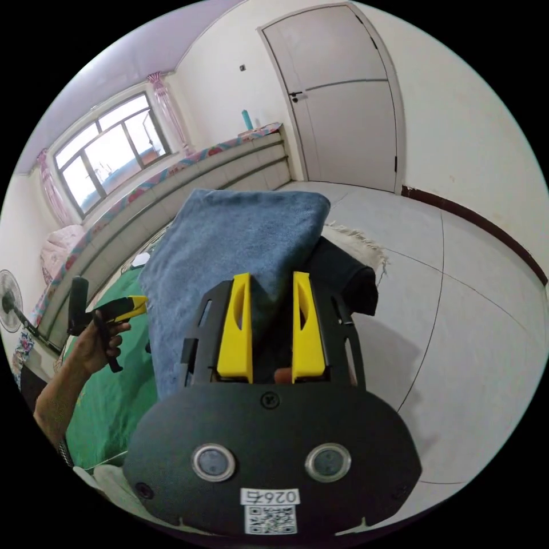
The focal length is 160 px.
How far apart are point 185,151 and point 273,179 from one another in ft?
8.133

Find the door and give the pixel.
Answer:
[349, 108]

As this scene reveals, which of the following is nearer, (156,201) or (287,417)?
(287,417)

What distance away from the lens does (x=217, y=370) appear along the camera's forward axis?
0.198 ft

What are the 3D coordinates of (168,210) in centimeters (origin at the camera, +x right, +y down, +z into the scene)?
(-109.6, -70.5, 134.4)

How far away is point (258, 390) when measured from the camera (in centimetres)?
4.7

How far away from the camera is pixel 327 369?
0.061 m

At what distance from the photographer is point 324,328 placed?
7.6cm

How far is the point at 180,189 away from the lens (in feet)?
4.356

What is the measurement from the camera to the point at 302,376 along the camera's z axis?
60mm

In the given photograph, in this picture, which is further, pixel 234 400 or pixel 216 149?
pixel 216 149

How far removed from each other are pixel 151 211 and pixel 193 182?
53.0 cm

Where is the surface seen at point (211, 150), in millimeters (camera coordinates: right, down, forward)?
(-695, -1400, 1332)

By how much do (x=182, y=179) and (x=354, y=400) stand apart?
1910 millimetres

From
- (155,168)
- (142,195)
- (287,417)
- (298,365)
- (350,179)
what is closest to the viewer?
(287,417)

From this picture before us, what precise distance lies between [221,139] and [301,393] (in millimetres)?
3836

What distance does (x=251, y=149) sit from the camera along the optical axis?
1.599 metres

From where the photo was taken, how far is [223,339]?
2.82 inches
